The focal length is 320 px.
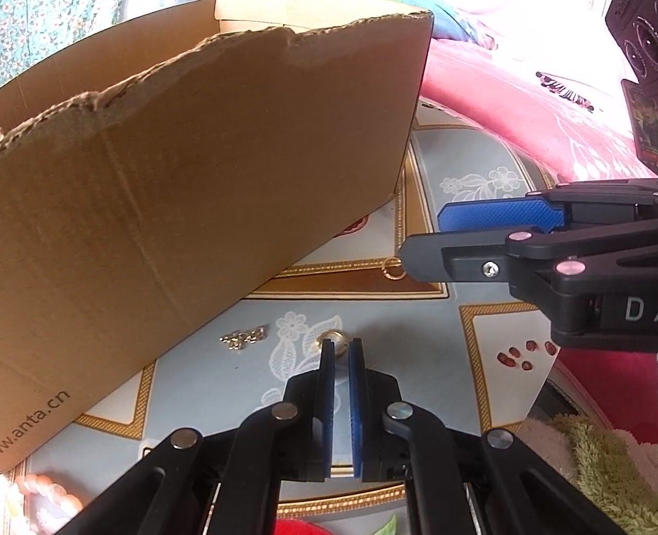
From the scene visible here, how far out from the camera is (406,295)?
0.501 ft

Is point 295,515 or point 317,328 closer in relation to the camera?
point 295,515

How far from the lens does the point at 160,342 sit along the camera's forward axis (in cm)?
12.1

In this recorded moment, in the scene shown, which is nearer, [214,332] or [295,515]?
[295,515]

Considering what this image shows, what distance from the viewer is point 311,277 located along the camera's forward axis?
6.21 inches

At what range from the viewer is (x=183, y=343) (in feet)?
0.434

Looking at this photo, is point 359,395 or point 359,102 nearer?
point 359,395

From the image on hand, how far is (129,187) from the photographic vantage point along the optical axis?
7.2 centimetres

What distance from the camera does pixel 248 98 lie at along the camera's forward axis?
0.081m

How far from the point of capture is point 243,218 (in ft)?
0.375

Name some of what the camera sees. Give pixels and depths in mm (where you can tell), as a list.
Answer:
- cardboard box (172, 188): 83 mm
- small gold ring (330, 340)

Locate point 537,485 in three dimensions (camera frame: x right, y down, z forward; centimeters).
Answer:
(4.5, 4.8, 4.7)

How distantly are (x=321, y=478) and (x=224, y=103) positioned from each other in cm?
10.1

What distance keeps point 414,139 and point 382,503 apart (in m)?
0.226

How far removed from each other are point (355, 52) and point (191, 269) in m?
0.098

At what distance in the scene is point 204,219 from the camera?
101 mm

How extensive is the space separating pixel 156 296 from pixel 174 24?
247mm

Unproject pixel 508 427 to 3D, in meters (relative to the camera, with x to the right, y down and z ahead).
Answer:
(0.078, 0.070, 0.112)
